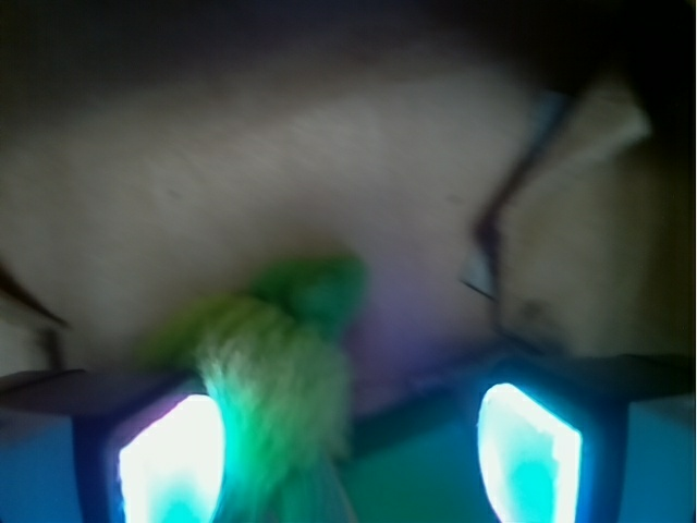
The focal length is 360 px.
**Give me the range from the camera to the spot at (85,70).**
7.2 cm

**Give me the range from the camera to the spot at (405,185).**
7.8 cm

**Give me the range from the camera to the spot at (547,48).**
7.6 cm

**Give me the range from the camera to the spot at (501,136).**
7.8 cm

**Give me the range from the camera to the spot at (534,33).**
7.6 cm

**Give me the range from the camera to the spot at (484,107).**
7.7 cm

